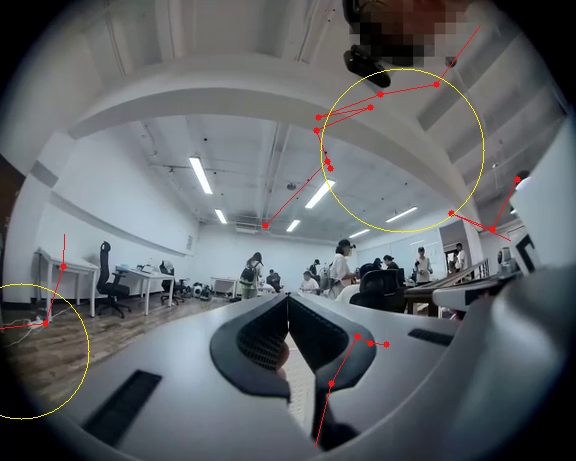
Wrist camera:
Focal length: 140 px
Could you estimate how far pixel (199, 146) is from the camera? 234 cm
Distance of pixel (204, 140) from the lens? 229 cm
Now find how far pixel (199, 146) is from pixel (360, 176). 401 cm
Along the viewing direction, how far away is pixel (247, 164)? 302 cm
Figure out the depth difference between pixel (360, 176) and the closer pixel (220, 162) 46 cm
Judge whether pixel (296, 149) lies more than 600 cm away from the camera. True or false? false
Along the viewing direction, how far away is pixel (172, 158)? 246 cm
